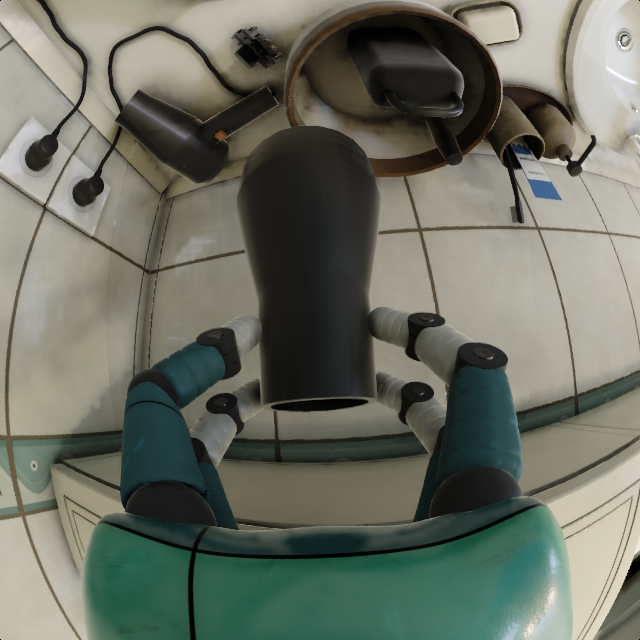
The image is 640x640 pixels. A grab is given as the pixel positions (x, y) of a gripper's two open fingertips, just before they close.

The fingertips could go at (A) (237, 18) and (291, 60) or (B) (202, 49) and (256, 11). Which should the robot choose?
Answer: A

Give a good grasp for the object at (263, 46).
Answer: [[235, 61], [281, 33]]

